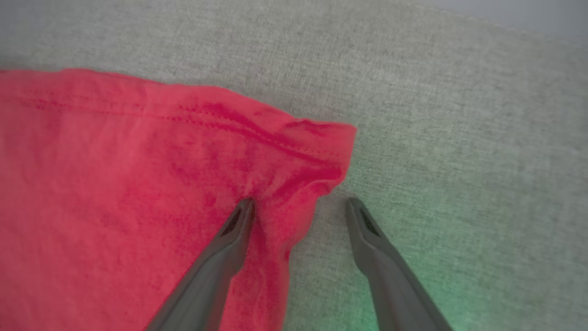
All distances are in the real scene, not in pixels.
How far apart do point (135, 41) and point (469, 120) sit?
17.6cm

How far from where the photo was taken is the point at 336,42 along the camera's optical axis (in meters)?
0.116

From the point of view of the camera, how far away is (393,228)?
0.336 feet

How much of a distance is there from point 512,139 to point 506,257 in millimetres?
53

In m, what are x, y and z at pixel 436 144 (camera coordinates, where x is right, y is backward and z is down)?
(0.066, -0.105, -0.010)

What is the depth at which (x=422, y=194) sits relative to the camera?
0.103 m

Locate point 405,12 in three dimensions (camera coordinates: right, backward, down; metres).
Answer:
(0.057, -0.115, -0.078)

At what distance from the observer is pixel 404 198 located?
0.103 meters

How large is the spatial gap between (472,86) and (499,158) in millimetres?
36

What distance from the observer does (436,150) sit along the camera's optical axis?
105mm

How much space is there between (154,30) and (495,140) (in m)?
0.182

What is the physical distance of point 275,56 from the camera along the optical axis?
0.386ft

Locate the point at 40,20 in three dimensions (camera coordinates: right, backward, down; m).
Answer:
(-0.159, -0.134, -0.092)

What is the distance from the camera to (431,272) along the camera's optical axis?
3.91 inches

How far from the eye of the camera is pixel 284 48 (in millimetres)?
118

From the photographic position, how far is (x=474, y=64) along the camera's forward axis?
0.108 meters

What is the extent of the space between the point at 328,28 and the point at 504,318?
15.7cm

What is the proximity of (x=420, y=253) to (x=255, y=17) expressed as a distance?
14.3 cm
